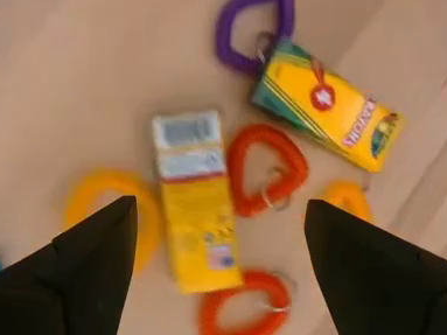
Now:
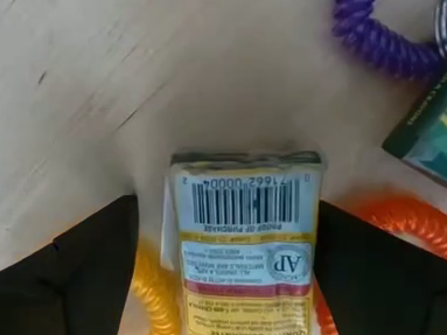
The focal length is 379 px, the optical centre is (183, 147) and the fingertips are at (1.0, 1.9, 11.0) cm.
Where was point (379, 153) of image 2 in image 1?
[244, 107]
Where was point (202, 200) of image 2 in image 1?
[168, 130]
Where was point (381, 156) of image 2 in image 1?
[245, 109]
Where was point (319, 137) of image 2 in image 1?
[217, 102]
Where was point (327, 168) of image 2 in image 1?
[224, 116]
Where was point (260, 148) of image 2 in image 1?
[192, 108]
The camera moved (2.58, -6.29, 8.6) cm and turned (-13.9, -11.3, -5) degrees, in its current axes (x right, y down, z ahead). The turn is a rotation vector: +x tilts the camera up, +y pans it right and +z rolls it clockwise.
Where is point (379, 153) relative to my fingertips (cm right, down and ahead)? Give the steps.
Same point in image 1: (244, 107)
Lens distortion: small
Corrected for the turn = (244, 107) rotated by (13.9, 11.3, 5) degrees = (339, 14)
Parallax in y = 14 - 153 = -139 px
Pixels from centre = 14 - 147 = -133 px
Depth = (focal length * move down - pixels from centre * move ahead) / parallax = (379 * (-6.29) - (-133) * 8.6) / (-139) = (-2383.91 - (-1143.8)) / (-139) = -1240.11 / (-139) = 8.9 cm
Right of the camera = (x - centre x) * depth / focal length = (379 - 183) * 8.9 / 379 = 4.6 cm
Down from the camera = (y - centre y) * depth / focal length = (153 - 147) * 8.9 / 379 = 0.1 cm
Offset = (right, down, depth) - fingertips = (4.6, 0.1, 8.9) - (1.0, 1.9, 11.0) = (3.6, -1.8, -2.1) cm
Would closing now pinch that exact spot? no
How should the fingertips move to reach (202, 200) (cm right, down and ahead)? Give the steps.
Same point in image 1: (168, 130)
Lens distortion: small
Corrected for the turn = (168, 130) rotated by (13.9, 11.3, 5) degrees = (250, 36)
Parallax in y = 36 - 200 = -164 px
Pixels from centre = 36 - 147 = -111 px
Depth = (focal length * move down - pixels from centre * move ahead) / parallax = (379 * (-6.29) - (-111) * 8.6) / (-164) = (-2383.91 - (-954.6)) / (-164) = -1429.31 / (-164) = 8.7 cm
Right of the camera = (x - centre x) * depth / focal length = (202 - 183) * 8.7 / 379 = 0.4 cm
Down from the camera = (y - centre y) * depth / focal length = (200 - 147) * 8.7 / 379 = 1.2 cm
Offset = (right, down, depth) - fingertips = (0.4, 1.2, 8.7) - (1.0, 1.9, 11.0) = (-0.6, -0.7, -2.3) cm
Would closing now pinch that exact spot? maybe
